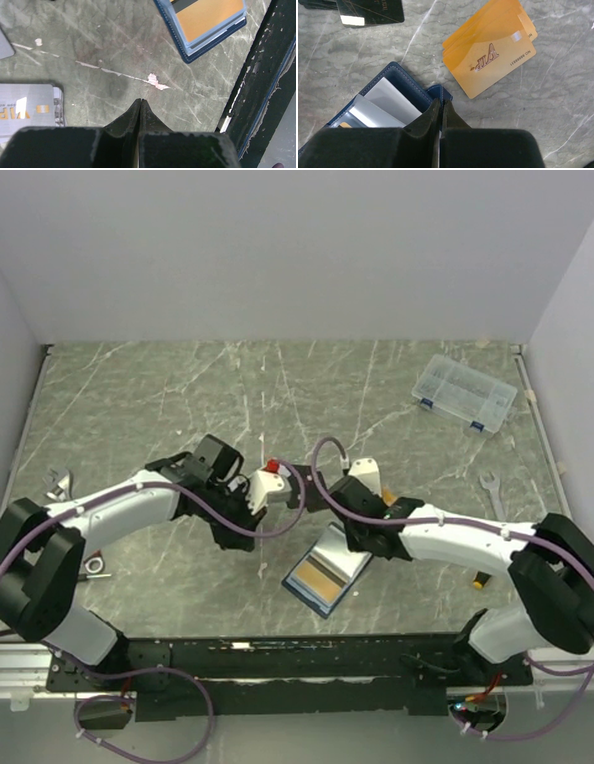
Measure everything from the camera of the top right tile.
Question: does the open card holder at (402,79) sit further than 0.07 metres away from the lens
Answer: yep

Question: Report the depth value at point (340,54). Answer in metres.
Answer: approx. 0.146 metres

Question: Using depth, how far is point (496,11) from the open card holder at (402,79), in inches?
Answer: approx. 4.5 inches

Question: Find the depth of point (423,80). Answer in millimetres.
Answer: approx. 160 millimetres

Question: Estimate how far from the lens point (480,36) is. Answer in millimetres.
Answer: approx. 149 millimetres

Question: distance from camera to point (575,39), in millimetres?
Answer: approx. 164 millimetres

